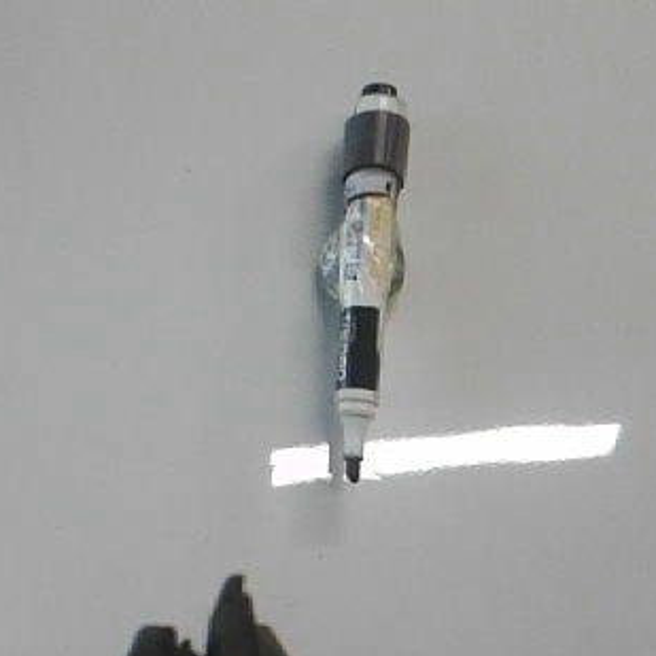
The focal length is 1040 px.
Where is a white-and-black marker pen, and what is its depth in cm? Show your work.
Location: (366, 245)
Edge pixels: (353, 480), (371, 86)
Size in the image = √((371 − 353)² + (480 − 86)²) = 394 px
True size ≈ 13.3 cm
Distance from the camera = focal length × true size ÷ size in the image = 1040 × 13.3 ÷ 394 = 35.1 cm
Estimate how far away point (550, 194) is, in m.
0.375
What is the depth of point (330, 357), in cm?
37.1
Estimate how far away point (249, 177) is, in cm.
37.8
